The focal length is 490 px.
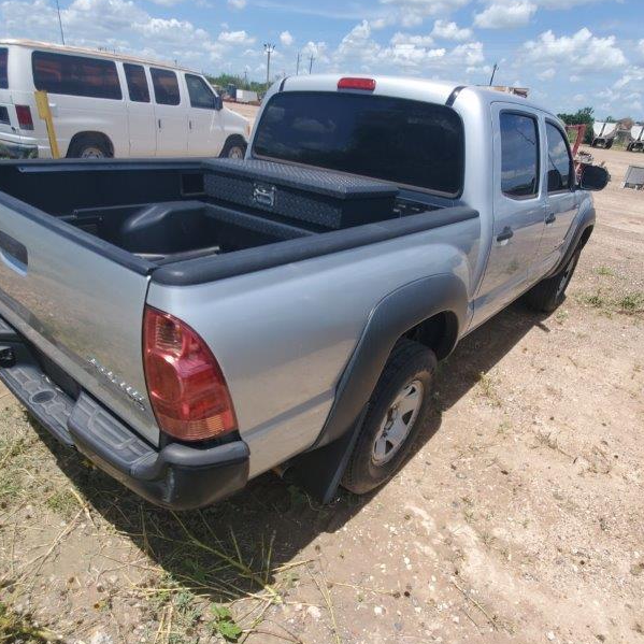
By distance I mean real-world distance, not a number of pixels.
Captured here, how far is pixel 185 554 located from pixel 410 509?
120 centimetres

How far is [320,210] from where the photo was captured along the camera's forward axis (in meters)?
2.47

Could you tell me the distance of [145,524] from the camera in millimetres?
2313

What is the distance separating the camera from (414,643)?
1973 mm

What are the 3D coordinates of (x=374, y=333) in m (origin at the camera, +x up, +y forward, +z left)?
(-0.05, 1.96, -0.21)

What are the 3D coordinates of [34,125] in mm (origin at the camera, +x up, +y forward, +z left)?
(2878, 7238, 4219)

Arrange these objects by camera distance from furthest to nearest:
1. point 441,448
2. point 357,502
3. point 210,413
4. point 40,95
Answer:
point 40,95 > point 441,448 > point 357,502 > point 210,413

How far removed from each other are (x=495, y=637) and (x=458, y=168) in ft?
7.57

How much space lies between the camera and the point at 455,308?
8.42 feet

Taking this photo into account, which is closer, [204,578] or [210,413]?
[210,413]

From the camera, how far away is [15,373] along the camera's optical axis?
219 cm

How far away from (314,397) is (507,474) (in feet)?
5.91

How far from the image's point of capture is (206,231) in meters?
3.12

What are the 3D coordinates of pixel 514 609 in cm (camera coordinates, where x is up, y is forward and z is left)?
(-129, 218, -86)

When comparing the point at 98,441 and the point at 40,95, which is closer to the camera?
the point at 98,441

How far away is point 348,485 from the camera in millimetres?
2472

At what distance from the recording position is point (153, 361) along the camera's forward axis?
4.73ft

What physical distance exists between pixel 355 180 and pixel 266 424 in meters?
1.80

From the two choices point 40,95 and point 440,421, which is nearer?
point 440,421

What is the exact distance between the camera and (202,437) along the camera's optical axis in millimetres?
1508

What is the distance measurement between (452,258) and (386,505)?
53.5 inches

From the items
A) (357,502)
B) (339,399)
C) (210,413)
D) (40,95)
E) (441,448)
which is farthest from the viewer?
(40,95)

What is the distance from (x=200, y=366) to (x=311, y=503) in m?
1.44
